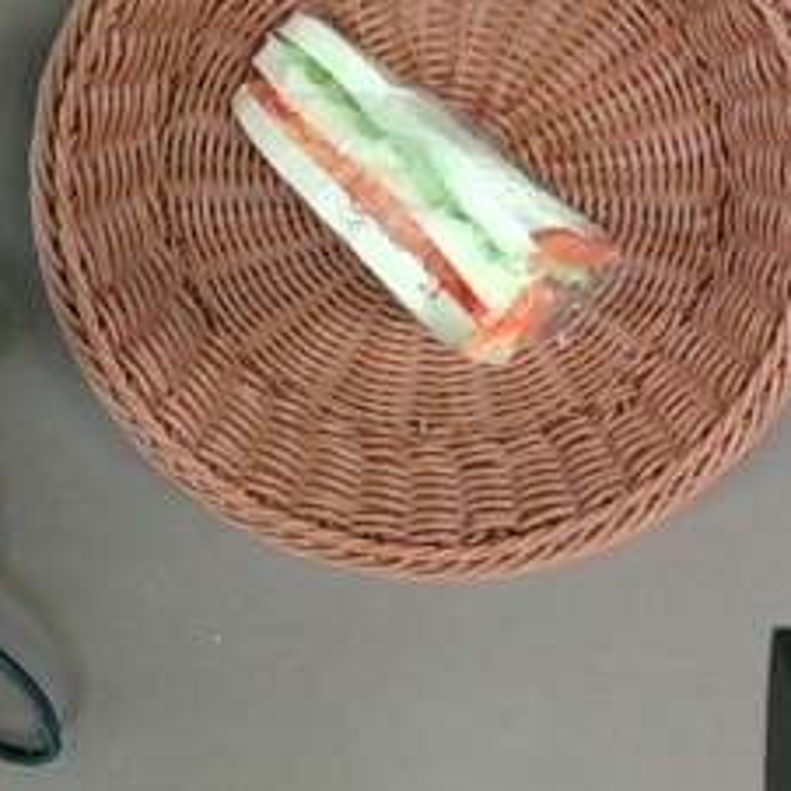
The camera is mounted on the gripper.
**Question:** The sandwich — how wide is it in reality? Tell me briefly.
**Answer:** To fit around the sandwich, the fingers should spread 56 millimetres.

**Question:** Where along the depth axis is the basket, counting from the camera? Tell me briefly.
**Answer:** From the lens, the basket is about 523 millimetres away.

